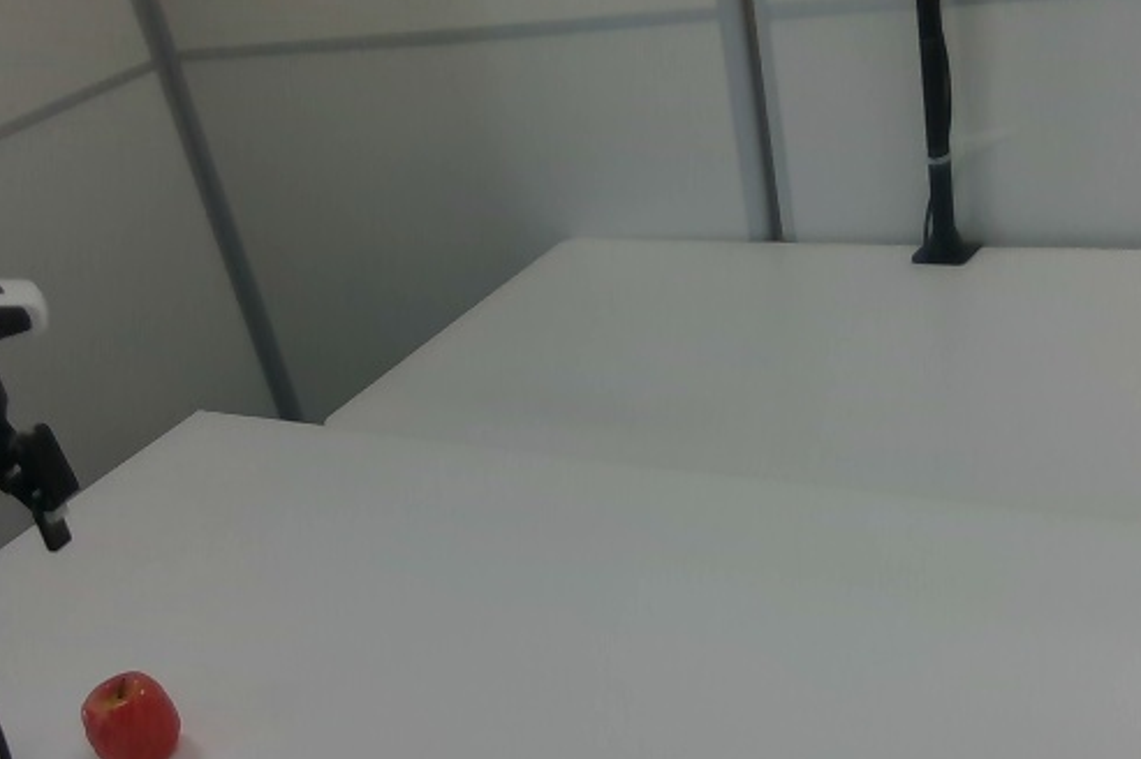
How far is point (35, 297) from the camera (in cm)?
105.2
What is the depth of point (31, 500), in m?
1.090
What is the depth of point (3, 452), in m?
1.074
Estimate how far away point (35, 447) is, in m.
1.066
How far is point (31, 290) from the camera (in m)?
1.062
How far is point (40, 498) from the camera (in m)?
1.092
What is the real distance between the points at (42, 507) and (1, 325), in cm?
14.5
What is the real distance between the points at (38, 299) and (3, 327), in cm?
3.4
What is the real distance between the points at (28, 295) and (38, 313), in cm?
1.9
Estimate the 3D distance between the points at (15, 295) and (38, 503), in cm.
16.0
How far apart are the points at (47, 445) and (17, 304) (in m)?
0.109
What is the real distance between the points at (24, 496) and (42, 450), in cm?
4.5
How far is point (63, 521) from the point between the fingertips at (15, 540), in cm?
6.0
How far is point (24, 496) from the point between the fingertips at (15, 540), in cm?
6.9
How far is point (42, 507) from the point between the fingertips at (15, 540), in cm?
7.0
